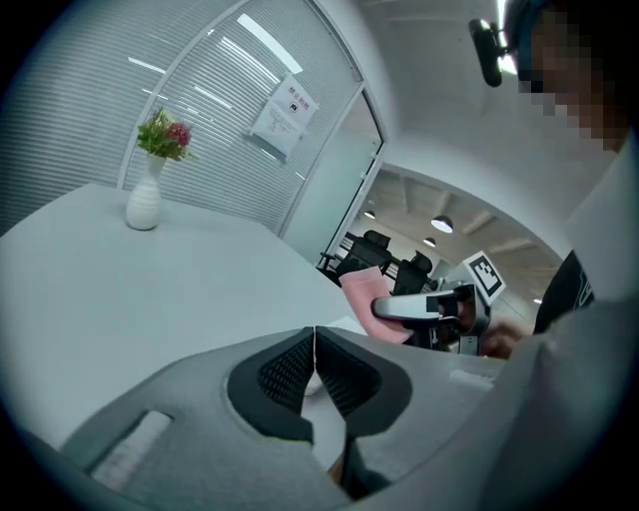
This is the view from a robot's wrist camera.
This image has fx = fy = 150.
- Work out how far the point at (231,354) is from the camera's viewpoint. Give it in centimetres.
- 6.0 centimetres
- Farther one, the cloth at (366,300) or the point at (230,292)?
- the point at (230,292)
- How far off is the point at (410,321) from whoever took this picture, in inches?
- 5.8 inches
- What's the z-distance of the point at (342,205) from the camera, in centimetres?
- 194.4 centimetres
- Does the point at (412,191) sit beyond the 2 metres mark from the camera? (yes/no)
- yes
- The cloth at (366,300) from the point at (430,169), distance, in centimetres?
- 240.3 centimetres
